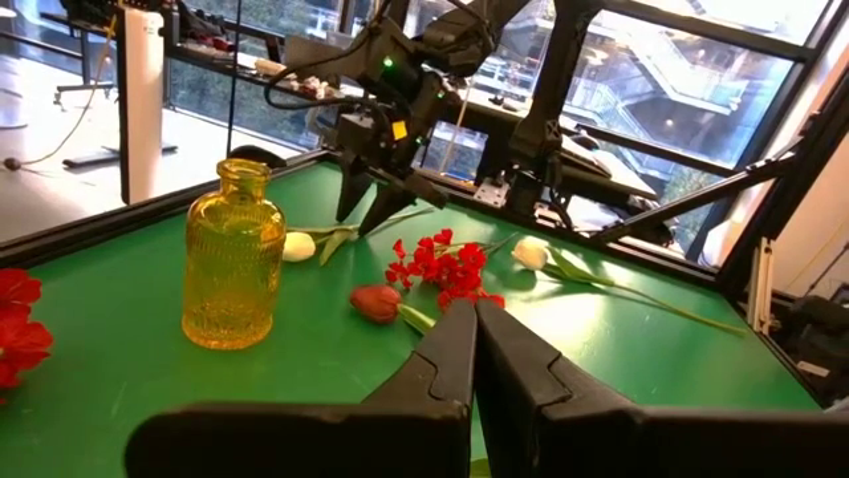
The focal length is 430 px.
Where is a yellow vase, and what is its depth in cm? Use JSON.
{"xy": [236, 223], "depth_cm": 28.1}
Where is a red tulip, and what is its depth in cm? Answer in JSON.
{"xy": [376, 299], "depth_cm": 37.9}
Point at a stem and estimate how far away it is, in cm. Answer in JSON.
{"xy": [670, 307], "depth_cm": 60.7}
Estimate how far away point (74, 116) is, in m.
3.397
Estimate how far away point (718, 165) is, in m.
3.120
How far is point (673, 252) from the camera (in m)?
0.787
